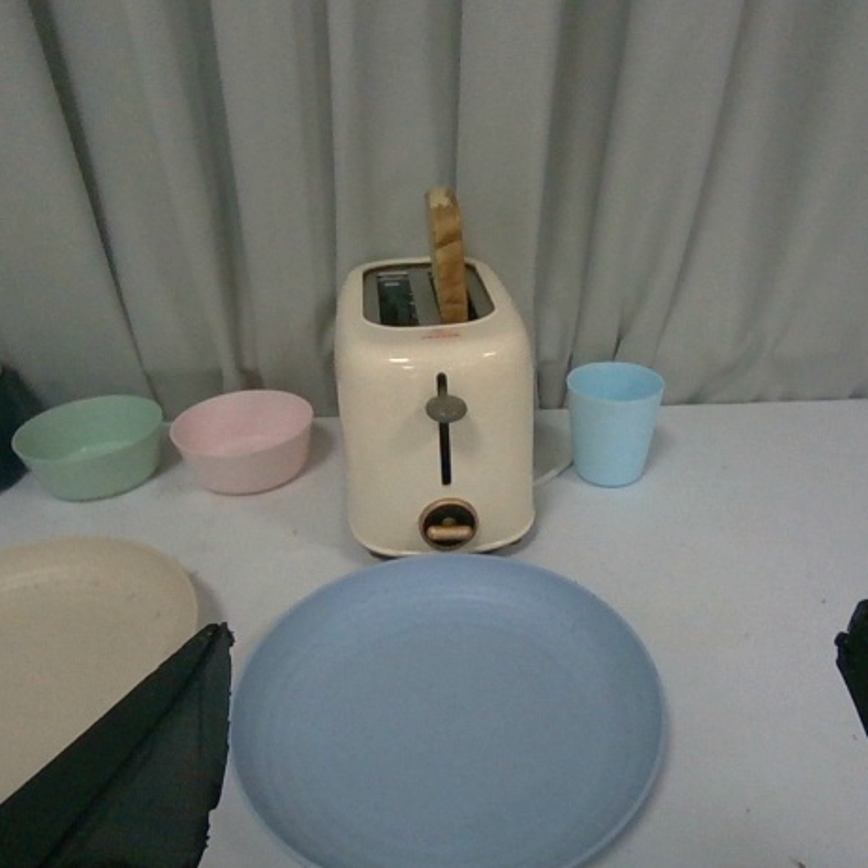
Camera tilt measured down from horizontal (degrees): 28 deg
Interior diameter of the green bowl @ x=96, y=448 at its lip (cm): 10.6 centimeters
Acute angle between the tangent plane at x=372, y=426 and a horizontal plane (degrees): 89 deg
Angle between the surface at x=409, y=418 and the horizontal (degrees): 89 deg
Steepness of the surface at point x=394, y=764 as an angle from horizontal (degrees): 1 deg
